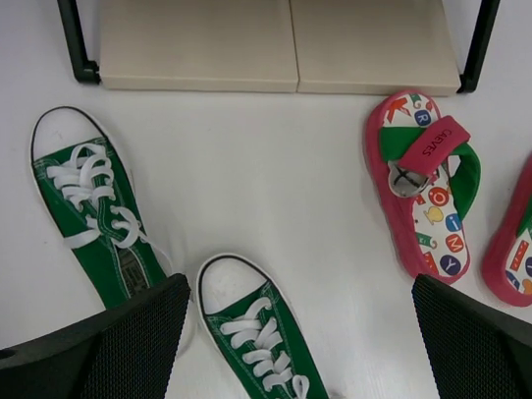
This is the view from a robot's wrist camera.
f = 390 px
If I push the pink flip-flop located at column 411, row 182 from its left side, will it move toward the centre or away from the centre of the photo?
away from the centre

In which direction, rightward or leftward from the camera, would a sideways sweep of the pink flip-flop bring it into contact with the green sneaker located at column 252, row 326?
leftward

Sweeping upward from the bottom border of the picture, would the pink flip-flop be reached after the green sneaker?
yes

